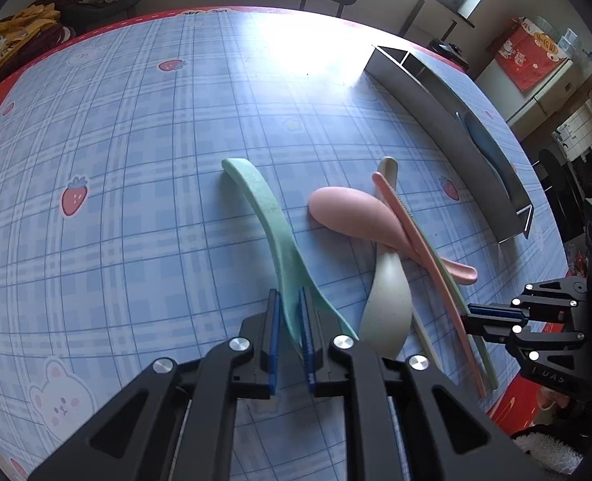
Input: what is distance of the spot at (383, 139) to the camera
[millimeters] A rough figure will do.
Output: 207
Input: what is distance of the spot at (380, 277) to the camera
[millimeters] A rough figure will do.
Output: 140
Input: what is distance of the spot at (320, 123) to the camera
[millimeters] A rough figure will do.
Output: 191
